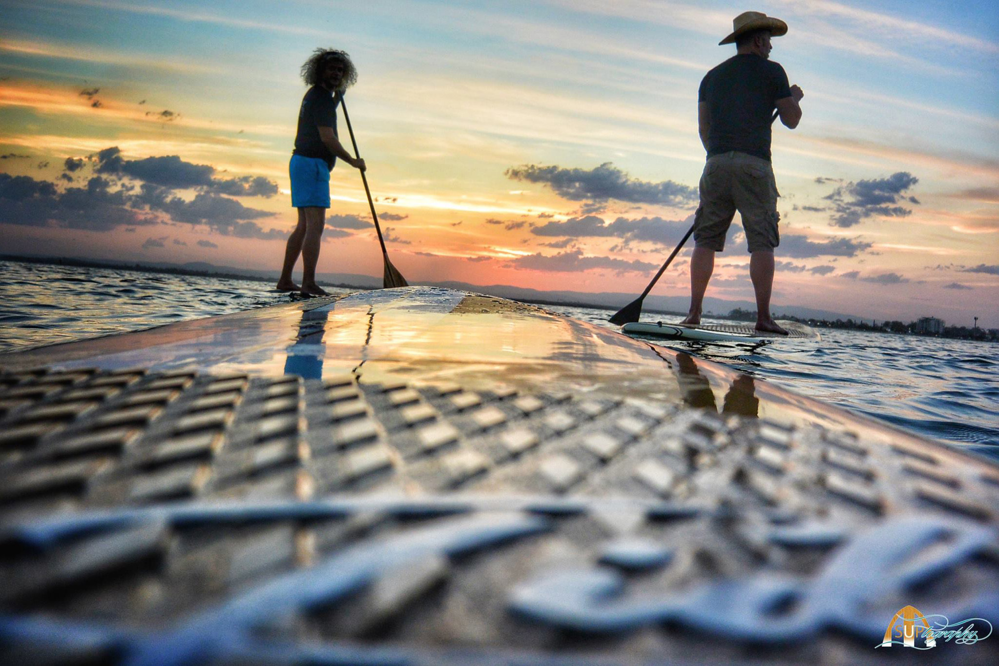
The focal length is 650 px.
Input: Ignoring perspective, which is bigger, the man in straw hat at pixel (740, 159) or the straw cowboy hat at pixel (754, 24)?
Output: man in straw hat
